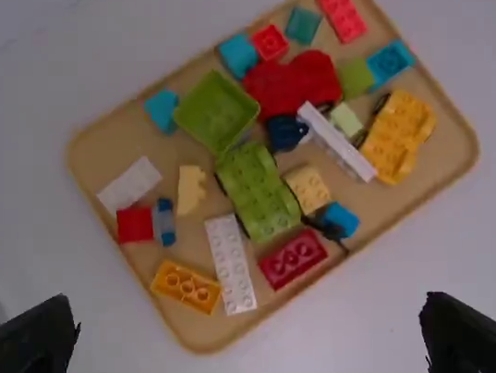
Sideways adjustment for the pale yellow block seen at (308,189)?
Options: left by 6.0 centimeters | right by 6.0 centimeters
right by 6.0 centimeters
Sideways adjustment for the orange-yellow brick seen at (186,288)?
Options: right by 6.1 centimeters | left by 6.1 centimeters
left by 6.1 centimeters
Sideways adjustment for the red brick seen at (292,258)?
Options: right by 4.3 centimeters | left by 4.3 centimeters
right by 4.3 centimeters
Sideways adjustment for the green hollow block seen at (217,112)?
Options: right by 3.1 centimeters | left by 3.1 centimeters
left by 3.1 centimeters
Sideways adjustment for the white brick seen at (231,264)?
Left by 1.7 centimeters
Tool tip moves 50 centimeters along its heading. Still short of the white brick seen at (231,264) afterwards?
Options: No | Yes
No
Distance the end effector must still advance to come level with the orange-yellow brick seen at (186,288)?
Options: 92.8 centimeters | 43.0 centimeters | 19.9 centimeters
19.9 centimeters
